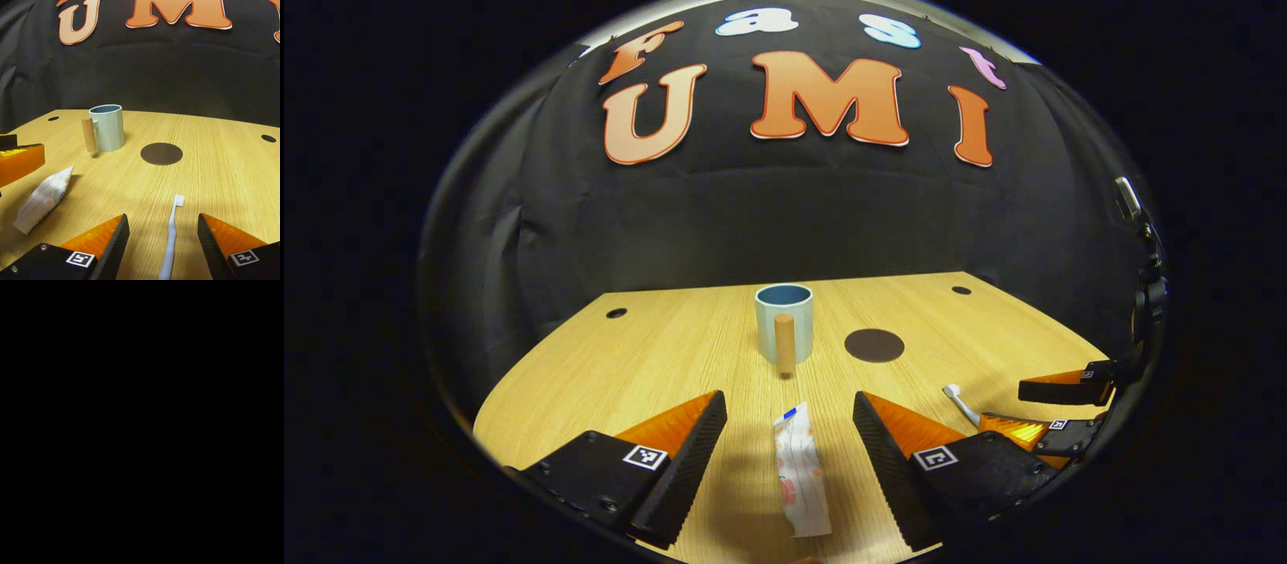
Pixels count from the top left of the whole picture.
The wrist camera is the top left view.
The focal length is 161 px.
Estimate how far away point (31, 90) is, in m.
0.63
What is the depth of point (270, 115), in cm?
50.3
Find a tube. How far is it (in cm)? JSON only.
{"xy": [41, 199], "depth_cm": 17.8}
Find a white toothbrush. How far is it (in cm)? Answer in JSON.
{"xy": [169, 244], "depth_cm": 15.8}
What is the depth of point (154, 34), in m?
0.41
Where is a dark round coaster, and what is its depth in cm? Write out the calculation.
Position in the image: (160, 153)
Endpoints: (140, 152), (182, 155)
Span in the image = √((182 - 140)² + (155 - 152)²) = 42 px
Real span ≈ 9.1 cm
Depth = focal length · real span / span in the image = 161 · 9.1 / 42 = 34.9 cm
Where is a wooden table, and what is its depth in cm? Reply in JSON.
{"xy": [239, 179], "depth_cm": 27.2}
